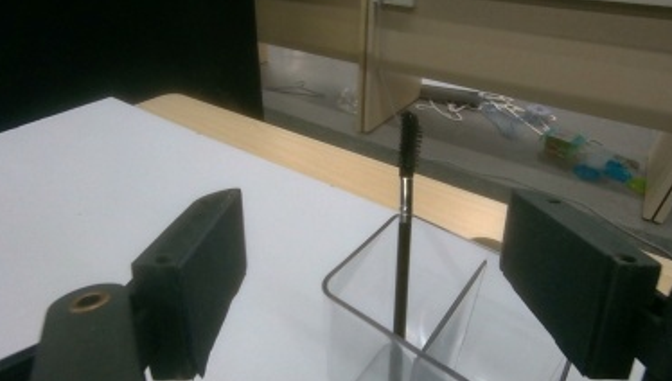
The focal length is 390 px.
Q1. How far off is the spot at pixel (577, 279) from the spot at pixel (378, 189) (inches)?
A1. 13 in

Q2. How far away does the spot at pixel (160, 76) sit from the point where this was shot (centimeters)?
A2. 116 cm

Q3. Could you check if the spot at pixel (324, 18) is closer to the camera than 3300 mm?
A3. yes

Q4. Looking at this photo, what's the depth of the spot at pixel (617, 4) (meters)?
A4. 1.06 m

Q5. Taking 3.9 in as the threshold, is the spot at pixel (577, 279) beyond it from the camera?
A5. no

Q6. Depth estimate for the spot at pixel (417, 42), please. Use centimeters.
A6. 145 cm

